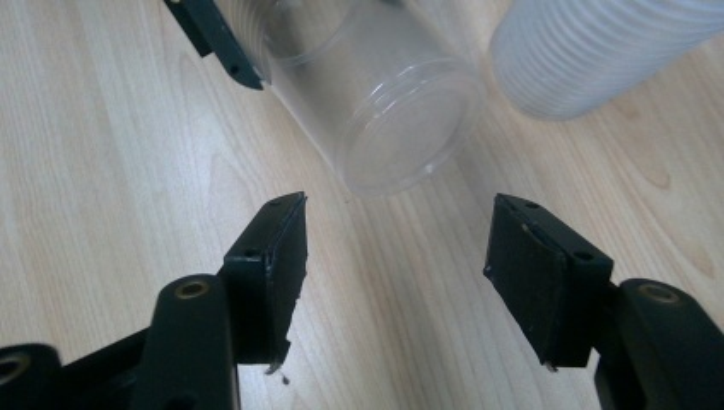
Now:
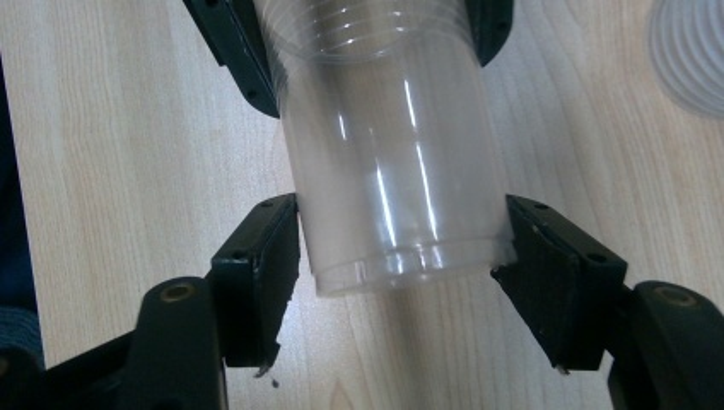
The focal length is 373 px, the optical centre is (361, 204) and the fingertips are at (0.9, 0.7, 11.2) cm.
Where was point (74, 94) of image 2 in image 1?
[24, 181]
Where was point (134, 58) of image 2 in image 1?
[77, 143]
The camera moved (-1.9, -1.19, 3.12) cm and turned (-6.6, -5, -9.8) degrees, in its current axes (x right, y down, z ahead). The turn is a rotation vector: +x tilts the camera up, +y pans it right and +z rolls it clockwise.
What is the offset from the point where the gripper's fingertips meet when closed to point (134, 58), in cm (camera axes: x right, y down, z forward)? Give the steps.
In image 1: (77, 143)
Lens distortion: small
Without the rotation = (77, 143) rotated by (6.6, 5, 9.8) degrees = (135, 59)
Parallax in x = 135 - 134 = 1 px, too small to triangulate
Depth ≈ 16.6 cm
Right of the camera = (x - centre x) × depth / focal length = (134 - 361) × 16.6 / 373 = -10.1 cm
Down from the camera = (y - centre y) × depth / focal length = (58 - 204) × 16.6 / 373 = -6.5 cm
Offset = (right, down, depth) - fingertips = (-10.1, -6.5, 16.6) - (0.9, 0.7, 11.2) = (-11.0, -7.2, 5.4) cm
Would the fingertips close on that exact spot? no
